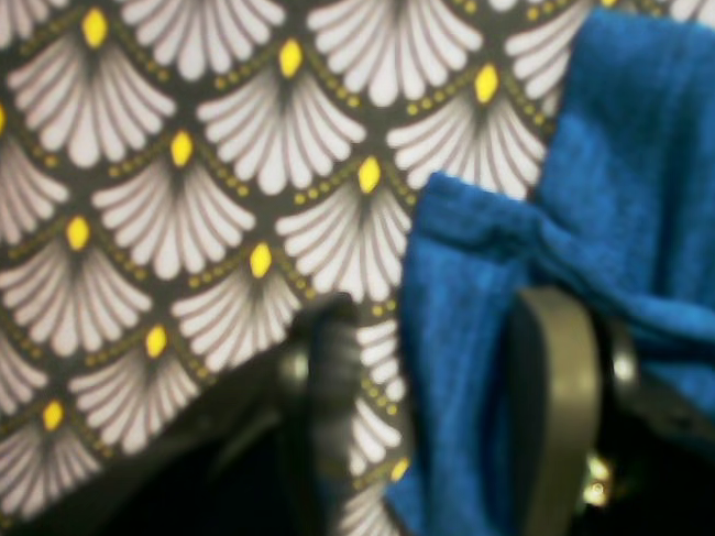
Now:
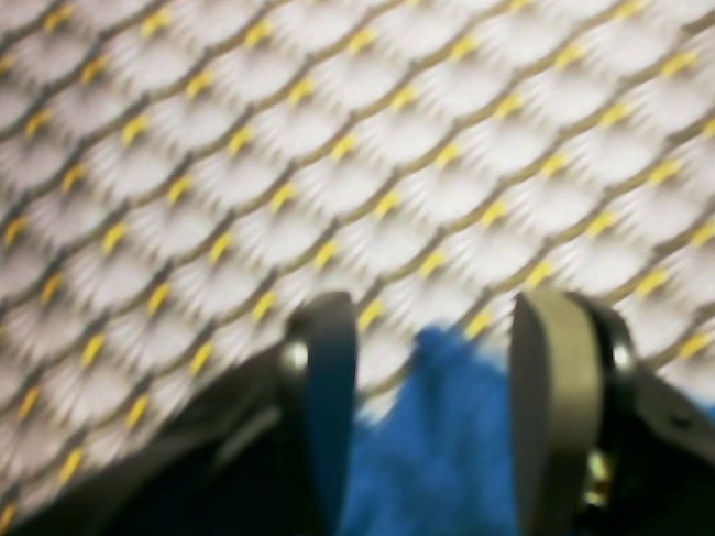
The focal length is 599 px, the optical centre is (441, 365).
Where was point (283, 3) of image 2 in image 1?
out of view
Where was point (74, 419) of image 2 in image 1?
[66, 162]
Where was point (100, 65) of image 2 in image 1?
out of view
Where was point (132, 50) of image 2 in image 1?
out of view
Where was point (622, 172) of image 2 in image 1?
out of view
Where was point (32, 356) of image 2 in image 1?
out of view
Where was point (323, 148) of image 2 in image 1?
out of view
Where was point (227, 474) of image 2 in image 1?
on the gripper
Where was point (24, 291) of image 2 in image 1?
out of view
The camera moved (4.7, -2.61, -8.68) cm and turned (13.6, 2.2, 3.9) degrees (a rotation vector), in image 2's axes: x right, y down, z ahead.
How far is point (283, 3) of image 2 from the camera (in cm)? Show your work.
In image 1: out of view, so can't triangulate
Depth ≈ 22.4 cm
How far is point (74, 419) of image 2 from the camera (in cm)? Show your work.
In image 1: (66, 162)
Lens distortion: small
Corrected for the turn = (66, 162) rotated by (-13.6, -2.2, -3.9) degrees = (43, 334)
Shift in y = 334 − 419 = -85 px
Pixels from centre = 334 − 365 = -31 px
Depth = (focal length × move down − pixels from centre × move ahead) ÷ shift = (599 × (-2.61) − (-31) × (-8.68)) ÷ (-85) = (-1563.39 − 269.08) ÷ (-85) = -1832.47 ÷ (-85) = 21.6 cm
